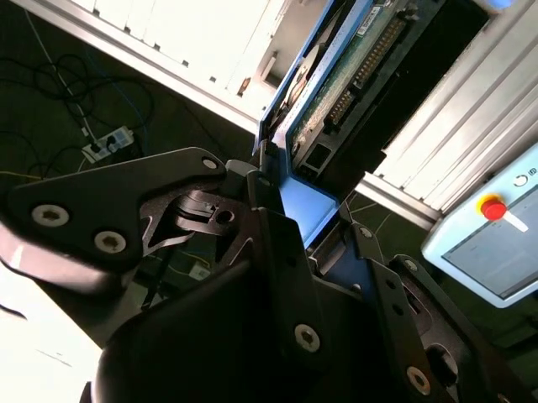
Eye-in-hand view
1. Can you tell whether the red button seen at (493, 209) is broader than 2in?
No
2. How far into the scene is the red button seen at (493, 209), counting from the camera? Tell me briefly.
Looking through the camera, the red button seen at (493, 209) is about 17.8in away.
